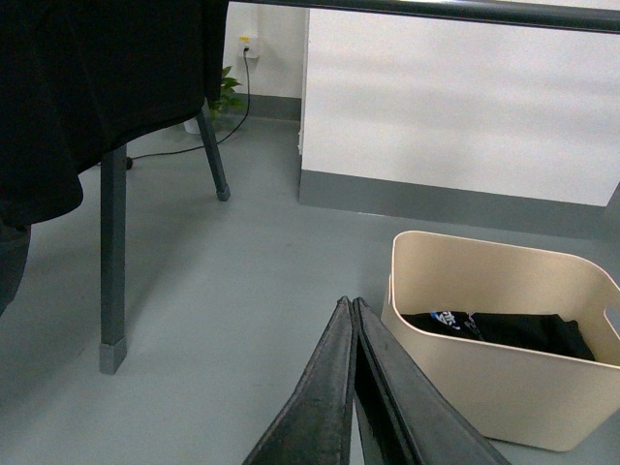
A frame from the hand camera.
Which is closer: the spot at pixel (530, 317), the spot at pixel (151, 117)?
The spot at pixel (151, 117)
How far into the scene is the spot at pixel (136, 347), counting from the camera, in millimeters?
732 millimeters
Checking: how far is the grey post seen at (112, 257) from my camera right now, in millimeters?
641 millimeters
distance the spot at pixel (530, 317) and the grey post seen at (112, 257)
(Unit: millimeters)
777 millimeters
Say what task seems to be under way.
Moving dark clothing into or out of a bin
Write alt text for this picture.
A gripper points towards an open container with dark fabric inside, with more dark fabric hanging at the left.
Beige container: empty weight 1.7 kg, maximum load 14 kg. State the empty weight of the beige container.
The beige container weighs 1.7 kg when empty.
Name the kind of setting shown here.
An indoor room with a smooth grey floor
